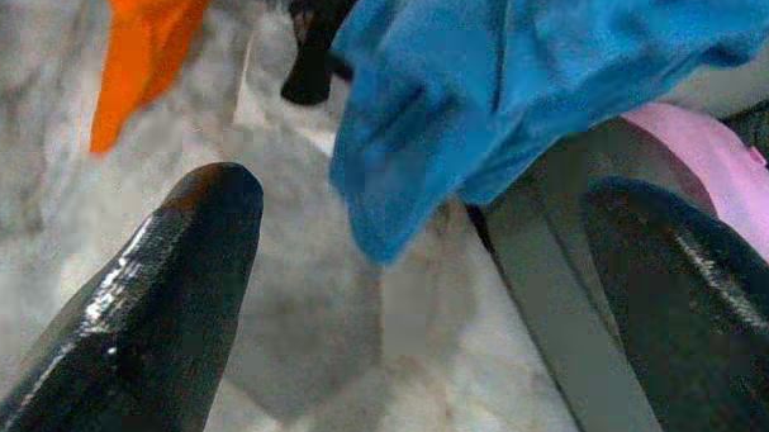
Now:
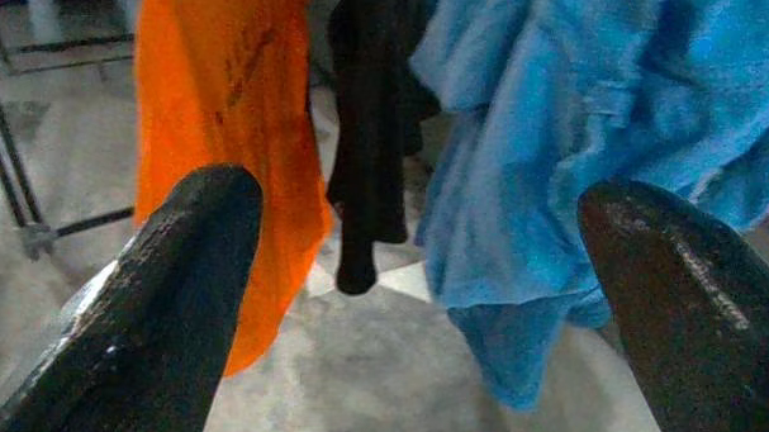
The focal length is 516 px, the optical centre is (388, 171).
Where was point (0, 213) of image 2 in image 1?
out of view
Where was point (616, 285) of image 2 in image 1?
on the gripper
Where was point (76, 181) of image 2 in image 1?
out of view
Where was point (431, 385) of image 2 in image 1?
[322, 244]
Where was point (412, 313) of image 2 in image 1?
[326, 175]
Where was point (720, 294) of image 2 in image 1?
on the gripper
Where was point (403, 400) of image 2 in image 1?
[291, 247]
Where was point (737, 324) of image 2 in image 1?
on the gripper
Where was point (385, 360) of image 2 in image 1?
[286, 207]
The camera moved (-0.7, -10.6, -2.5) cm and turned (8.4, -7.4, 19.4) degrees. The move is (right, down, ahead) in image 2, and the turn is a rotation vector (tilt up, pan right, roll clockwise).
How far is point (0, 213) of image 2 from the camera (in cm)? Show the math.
In image 1: out of view, so can't triangulate
Estimated depth ~ 95.9 cm
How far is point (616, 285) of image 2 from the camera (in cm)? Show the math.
In image 1: it moves with the camera, so can't triangulate
Estimated depth ~ 8.9 cm
